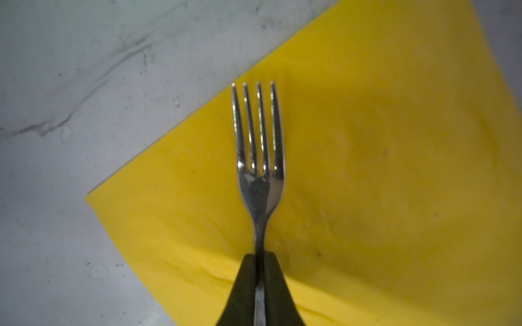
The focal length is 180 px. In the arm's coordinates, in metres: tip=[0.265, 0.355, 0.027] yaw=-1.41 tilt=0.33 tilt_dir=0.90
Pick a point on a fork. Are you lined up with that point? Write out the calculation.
Fork: pixel (260, 181)
Going straight down, the gripper lands at: (257, 254)
Error right in the picture ~ 0.002 m
Error up in the picture ~ 0.042 m
Picture right, in the arm's axes = (cos(yaw), sin(yaw)) = (cos(-1.41), sin(-1.41)) = (0.160, -0.987)
Picture up, in the arm's axes = (-sin(yaw), cos(yaw)) = (0.987, 0.160)
Move = error right * picture right + error up * picture up = 0.002 * (0.160, -0.987) + 0.042 * (0.987, 0.160) = (0.042, 0.005) m
Target = tip + move = (0.265, 0.355) + (0.042, 0.005) = (0.307, 0.360) m
Length of the move = sqrt(0.042**2 + 0.005**2) = 0.042 m
Lined up (within 0.02 m)? 0.042 >= 0.02, so no
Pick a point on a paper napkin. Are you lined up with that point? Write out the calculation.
Paper napkin: pixel (381, 127)
Going straight down, the gripper lands at: (257, 254)
Error right in the picture ~ 0.051 m
Error up in the picture ~ 0.066 m
Picture right, in the arm's axes = (cos(yaw), sin(yaw)) = (cos(-1.41), sin(-1.41)) = (0.160, -0.987)
Picture up, in the arm's axes = (-sin(yaw), cos(yaw)) = (0.987, 0.160)
Move = error right * picture right + error up * picture up = 0.051 * (0.160, -0.987) + 0.066 * (0.987, 0.160) = (0.073, -0.040) m
Target = tip + move = (0.265, 0.355) + (0.073, -0.040) = (0.338, 0.315) m
Length of the move = sqrt(0.073**2 + (-0.040)**2) = 0.083 m
Lined up (within 0.02 m)? 0.083 >= 0.02, so no
